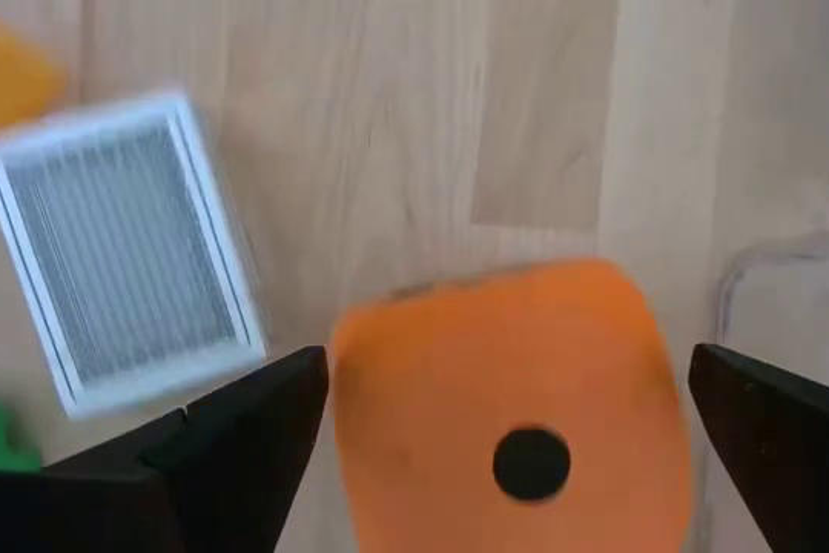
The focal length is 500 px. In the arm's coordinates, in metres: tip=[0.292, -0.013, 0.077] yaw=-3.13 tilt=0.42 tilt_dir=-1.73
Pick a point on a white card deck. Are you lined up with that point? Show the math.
White card deck: pixel (120, 269)
Where the gripper would land: (506, 361)
Offset right in the picture ≈ -0.114 m
Offset up in the picture ≈ 0.024 m
Picture right, in the arm's axes = (cos(yaw), sin(yaw)) = (cos(-3.13), sin(-3.13)) = (-1.000, -0.012)
Picture up, in the arm's axes = (-sin(yaw), cos(yaw)) = (0.012, -1.000)
Move = offset right × picture right + offset up × picture up = -0.114 × (-1.000, -0.012) + 0.024 × (0.012, -1.000) = (0.114, -0.023) m
Target = tip + move = (0.292, -0.013) + (0.114, -0.023) = (0.406, -0.036) m
Distance to move = √(0.114² + (-0.023)²) = 0.116 m
Lined up (within 0.02 m)? 0.116 ≥ 0.02, so no
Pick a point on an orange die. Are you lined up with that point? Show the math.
Orange die: pixel (515, 415)
Where the gripper would land: (506, 361)
Offset right in the picture ≈ 0.002 m
Offset up in the picture ≈ -0.011 m
Picture right, in the arm's axes = (cos(yaw), sin(yaw)) = (cos(-3.13), sin(-3.13)) = (-1.000, -0.012)
Picture up, in the arm's axes = (-sin(yaw), cos(yaw)) = (0.012, -1.000)
Move = offset right × picture right + offset up × picture up = 0.002 × (-1.000, -0.012) + (-0.011) × (0.012, -1.000) = (-0.002, 0.011) m
Target = tip + move = (0.292, -0.013) + (-0.002, 0.011) = (0.290, -0.002) m
Distance to move = √((-0.002)² + 0.011²) = 0.011 m
Lined up (within 0.02 m)? 0.011 < 0.02, so yes
